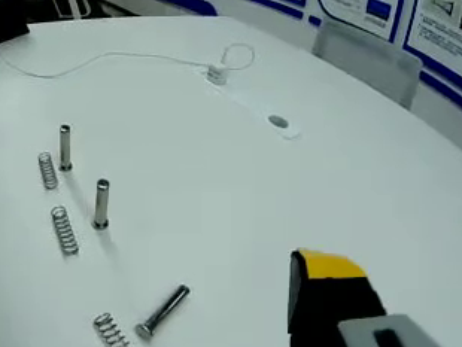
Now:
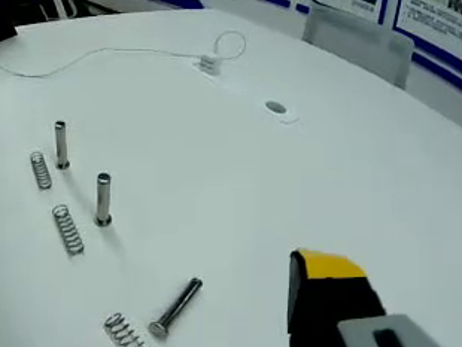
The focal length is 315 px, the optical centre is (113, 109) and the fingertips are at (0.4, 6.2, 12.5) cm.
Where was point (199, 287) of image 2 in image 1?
[186, 294]
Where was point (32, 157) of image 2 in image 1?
[40, 157]
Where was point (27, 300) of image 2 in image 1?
[23, 296]
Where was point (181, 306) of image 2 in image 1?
[167, 311]
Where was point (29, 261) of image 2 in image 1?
[27, 259]
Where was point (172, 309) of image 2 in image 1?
[158, 312]
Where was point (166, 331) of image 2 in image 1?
[151, 333]
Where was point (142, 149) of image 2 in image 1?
[143, 156]
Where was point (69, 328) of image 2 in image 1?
[61, 327]
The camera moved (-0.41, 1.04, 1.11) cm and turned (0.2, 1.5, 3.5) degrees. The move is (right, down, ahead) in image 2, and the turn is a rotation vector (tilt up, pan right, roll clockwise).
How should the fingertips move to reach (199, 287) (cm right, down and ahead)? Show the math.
In image 1: (186, 294)
Lens distortion: large, but it mostly cancels out here
Without the rotation = (186, 294) rotated by (-0.2, -1.5, -3.5) degrees = (189, 290)
Parallax in x = 189 - 199 = -10 px
Pixels from centre = 189 - 113 = 76 px
Depth = (focal length · move right - pixels from centre · move ahead) / parallax = (315 · (-0.41) - 76 · 1.11) / (-10) = (-129.15 - 84.36) / (-10) = -213.51 / (-10) = 21.4 cm
Right of the camera ≈ 6.7 cm
Down from the camera ≈ 14.1 cm
Offset = (right, down, depth) - fingertips = (6.7, 14.1, 21.4) - (0.4, 6.2, 12.5) = (6.3, 7.9, 8.9) cm
Between the fingers? no
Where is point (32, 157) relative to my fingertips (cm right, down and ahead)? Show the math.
In image 1: (40, 157)
Lens distortion: small
Without the rotation = (40, 157) rotated by (-0.2, -1.5, -3.5) degrees = (34, 163)
Parallax in y = 163 - 157 = 6 px, too small to triangulate
Depth ≈ 35.9 cm
Right of the camera ≈ -9.6 cm
Down from the camera ≈ 5.6 cm
Offset = (right, down, depth) - fingertips = (-9.6, 5.6, 35.9) - (0.4, 6.2, 12.5) = (-10.0, -0.6, 23.4) cm
Between the fingers? no
